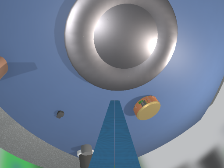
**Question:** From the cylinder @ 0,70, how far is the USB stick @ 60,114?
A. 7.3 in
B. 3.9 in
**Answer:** A

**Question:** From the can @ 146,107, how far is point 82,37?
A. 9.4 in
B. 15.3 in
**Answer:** A

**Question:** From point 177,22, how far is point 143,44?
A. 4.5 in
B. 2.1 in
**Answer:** A

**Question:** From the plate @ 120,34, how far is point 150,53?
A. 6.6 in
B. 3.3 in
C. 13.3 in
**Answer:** B

